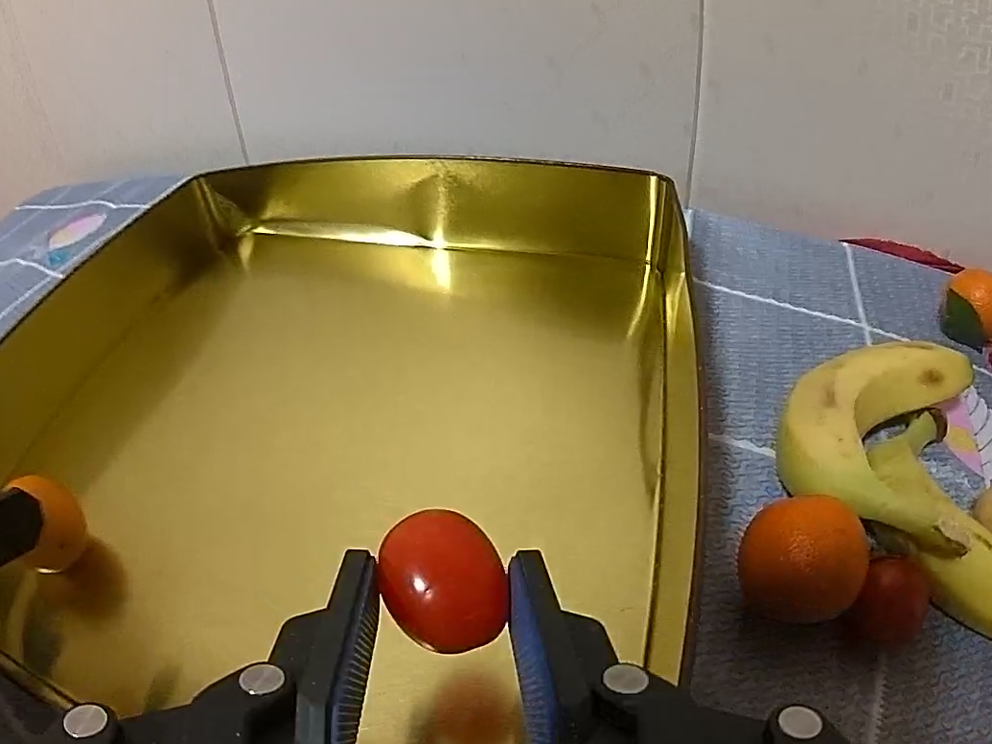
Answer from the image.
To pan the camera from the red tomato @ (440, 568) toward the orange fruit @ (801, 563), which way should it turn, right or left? Right
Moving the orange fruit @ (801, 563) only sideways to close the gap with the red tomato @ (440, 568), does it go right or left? Left
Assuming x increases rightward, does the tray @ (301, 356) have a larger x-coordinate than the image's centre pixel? No
